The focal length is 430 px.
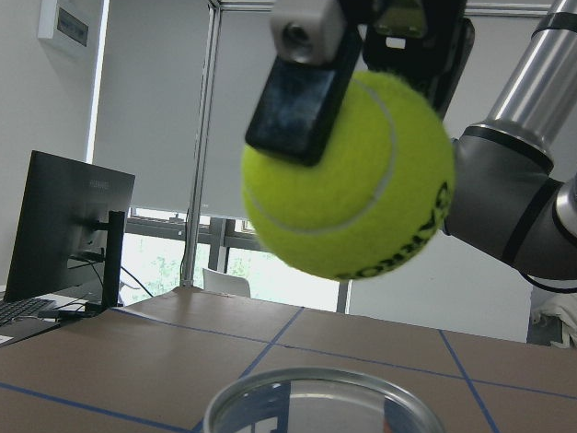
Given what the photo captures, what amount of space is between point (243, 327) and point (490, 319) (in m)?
1.774

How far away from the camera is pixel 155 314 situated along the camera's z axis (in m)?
1.020

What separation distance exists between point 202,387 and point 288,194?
2.012 feet

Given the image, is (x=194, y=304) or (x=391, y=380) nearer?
(x=391, y=380)

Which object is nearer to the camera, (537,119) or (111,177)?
(537,119)

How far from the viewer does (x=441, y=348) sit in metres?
1.032

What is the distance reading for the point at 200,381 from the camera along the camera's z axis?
0.676 metres

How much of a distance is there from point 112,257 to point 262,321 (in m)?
0.425

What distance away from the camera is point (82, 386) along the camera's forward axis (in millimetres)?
613

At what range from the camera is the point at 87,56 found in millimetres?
2591

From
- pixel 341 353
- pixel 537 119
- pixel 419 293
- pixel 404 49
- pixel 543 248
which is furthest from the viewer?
pixel 419 293

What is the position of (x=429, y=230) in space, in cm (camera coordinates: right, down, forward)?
(4.2, 0.4, 12.7)

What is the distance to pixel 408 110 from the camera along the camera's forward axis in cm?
12.1

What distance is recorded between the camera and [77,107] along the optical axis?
8.459 feet

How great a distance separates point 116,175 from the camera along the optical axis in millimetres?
1247

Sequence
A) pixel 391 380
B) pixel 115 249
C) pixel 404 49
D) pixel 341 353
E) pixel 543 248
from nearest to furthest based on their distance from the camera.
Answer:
pixel 404 49
pixel 543 248
pixel 391 380
pixel 341 353
pixel 115 249

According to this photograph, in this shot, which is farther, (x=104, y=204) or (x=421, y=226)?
(x=104, y=204)

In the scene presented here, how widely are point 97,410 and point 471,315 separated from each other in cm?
216.5

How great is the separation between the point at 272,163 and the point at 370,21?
0.046m

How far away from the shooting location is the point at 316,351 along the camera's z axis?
35.23 inches

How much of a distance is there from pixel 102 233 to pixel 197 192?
0.311 m

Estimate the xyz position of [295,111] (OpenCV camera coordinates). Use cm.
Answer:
(0.2, -2.8, 11.5)

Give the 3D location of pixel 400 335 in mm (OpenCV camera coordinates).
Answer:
(290, 308, 1103)
